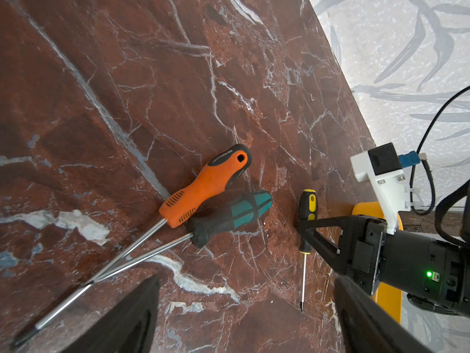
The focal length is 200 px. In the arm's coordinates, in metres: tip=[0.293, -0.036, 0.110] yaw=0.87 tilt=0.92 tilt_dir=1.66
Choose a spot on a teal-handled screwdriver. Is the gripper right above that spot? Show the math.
Teal-handled screwdriver: pixel (239, 214)
Where the gripper would land: (166, 252)
Error right in the image ≈ 0.057 m
Error up in the image ≈ 0.029 m
Image right, in the arm's axes = (cos(yaw), sin(yaw)) = (cos(0.87), sin(0.87)) = (0.645, 0.764)
Image up, in the arm's axes = (-sin(yaw), cos(yaw)) = (-0.764, 0.645)
Move = error right * image right + error up * image up = 0.057 * (0.645, 0.764) + 0.029 * (-0.764, 0.645) = (0.015, 0.062) m
Target = tip + move = (0.293, -0.036) + (0.015, 0.062) = (0.308, 0.026) m
Length of the move = sqrt(0.015^2 + 0.062^2) = 0.064 m
Lined up (within 0.02 m)? 0.064 >= 0.02, so no
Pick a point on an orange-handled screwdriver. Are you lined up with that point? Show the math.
Orange-handled screwdriver: pixel (205, 186)
Where the gripper would land: (166, 252)
Error right in the image ≈ 0.022 m
Error up in the image ≈ 0.051 m
Image right, in the arm's axes = (cos(yaw), sin(yaw)) = (cos(0.87), sin(0.87)) = (0.645, 0.764)
Image up, in the arm's axes = (-sin(yaw), cos(yaw)) = (-0.764, 0.645)
Move = error right * image right + error up * image up = 0.022 * (0.645, 0.764) + 0.051 * (-0.764, 0.645) = (-0.025, 0.050) m
Target = tip + move = (0.293, -0.036) + (-0.025, 0.050) = (0.268, 0.014) m
Length of the move = sqrt((-0.025)^2 + 0.050^2) = 0.056 m
Lined up (within 0.02 m)? 0.056 >= 0.02, so no
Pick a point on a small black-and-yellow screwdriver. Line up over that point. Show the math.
Small black-and-yellow screwdriver: pixel (307, 207)
Where the gripper would land: (166, 252)
Error right in the image ≈ 0.183 m
Error up in the image ≈ 0.033 m
Image right, in the arm's axes = (cos(yaw), sin(yaw)) = (cos(0.87), sin(0.87)) = (0.645, 0.764)
Image up, in the arm's axes = (-sin(yaw), cos(yaw)) = (-0.764, 0.645)
Move = error right * image right + error up * image up = 0.183 * (0.645, 0.764) + 0.033 * (-0.764, 0.645) = (0.093, 0.161) m
Target = tip + move = (0.293, -0.036) + (0.093, 0.161) = (0.386, 0.125) m
Length of the move = sqrt(0.093^2 + 0.161^2) = 0.186 m
Lined up already (within 0.02 m)? 0.186 >= 0.02, so no
